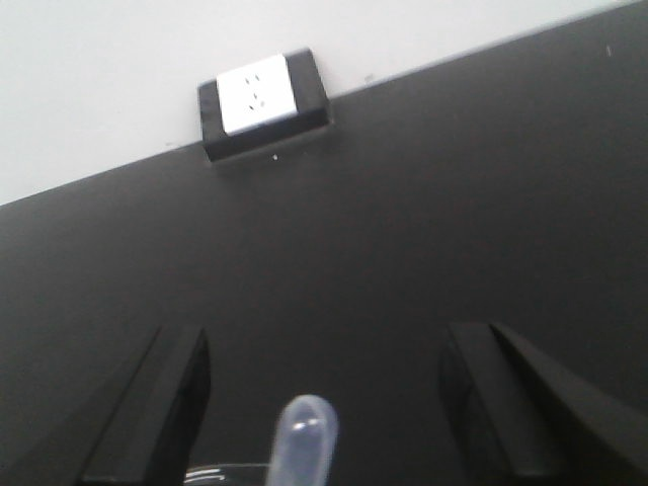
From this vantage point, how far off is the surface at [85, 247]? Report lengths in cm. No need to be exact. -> About 51 cm from the camera.
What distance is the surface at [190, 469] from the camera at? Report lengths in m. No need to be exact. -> I'd estimate 0.25 m.
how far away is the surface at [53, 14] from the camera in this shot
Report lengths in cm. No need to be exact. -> Roughly 57 cm from the viewpoint.
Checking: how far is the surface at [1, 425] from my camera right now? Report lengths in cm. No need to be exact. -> It's 33 cm away.
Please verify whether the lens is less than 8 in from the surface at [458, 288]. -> no
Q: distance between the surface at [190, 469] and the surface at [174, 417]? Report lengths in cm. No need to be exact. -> My estimate is 19 cm.
